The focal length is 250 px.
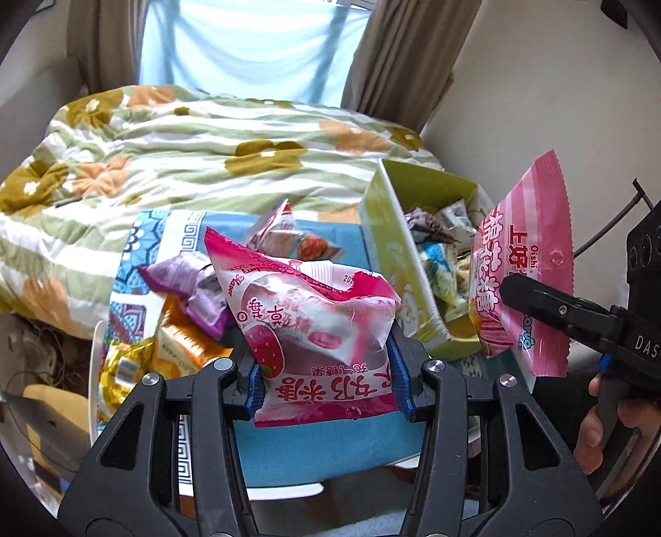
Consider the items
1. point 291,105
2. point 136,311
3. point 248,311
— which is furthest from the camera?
point 291,105

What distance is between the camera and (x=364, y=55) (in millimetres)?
1010

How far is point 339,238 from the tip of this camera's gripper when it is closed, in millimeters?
315

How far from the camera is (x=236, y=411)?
6.4 centimetres

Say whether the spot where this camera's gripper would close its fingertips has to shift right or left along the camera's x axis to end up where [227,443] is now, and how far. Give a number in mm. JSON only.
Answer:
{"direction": "left", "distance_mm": 26}

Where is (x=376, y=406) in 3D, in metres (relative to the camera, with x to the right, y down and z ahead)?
(0.019, 0.064, 0.092)

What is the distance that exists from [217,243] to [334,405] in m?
0.079

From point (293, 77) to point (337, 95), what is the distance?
11.95 inches

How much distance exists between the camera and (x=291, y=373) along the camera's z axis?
0.276 ft

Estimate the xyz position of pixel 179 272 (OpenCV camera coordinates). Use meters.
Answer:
(-0.159, 0.020, 0.236)

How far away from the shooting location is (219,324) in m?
0.223

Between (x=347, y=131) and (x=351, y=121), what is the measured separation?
24.1cm

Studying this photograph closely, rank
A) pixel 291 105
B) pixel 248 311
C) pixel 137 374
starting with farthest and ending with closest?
pixel 291 105 > pixel 137 374 > pixel 248 311

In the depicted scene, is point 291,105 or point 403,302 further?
point 291,105

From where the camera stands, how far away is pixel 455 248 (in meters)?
0.399

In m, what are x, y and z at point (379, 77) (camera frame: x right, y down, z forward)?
(0.269, -0.959, 1.134)

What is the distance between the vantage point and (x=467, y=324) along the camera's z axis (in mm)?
386

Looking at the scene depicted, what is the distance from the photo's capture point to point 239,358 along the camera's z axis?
8.2 centimetres

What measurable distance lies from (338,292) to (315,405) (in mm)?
49

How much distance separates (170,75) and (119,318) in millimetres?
1456

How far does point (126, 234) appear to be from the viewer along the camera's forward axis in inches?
20.11

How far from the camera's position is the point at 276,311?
82 mm

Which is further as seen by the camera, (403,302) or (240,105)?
(240,105)

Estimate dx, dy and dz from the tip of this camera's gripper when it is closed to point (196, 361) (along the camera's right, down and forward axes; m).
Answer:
(-0.128, 0.068, 0.072)

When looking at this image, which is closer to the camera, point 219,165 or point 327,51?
point 219,165

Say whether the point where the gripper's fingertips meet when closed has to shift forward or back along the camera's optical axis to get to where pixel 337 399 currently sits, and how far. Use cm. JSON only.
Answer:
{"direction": "back", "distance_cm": 4.2}

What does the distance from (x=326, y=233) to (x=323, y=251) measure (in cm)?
11.7
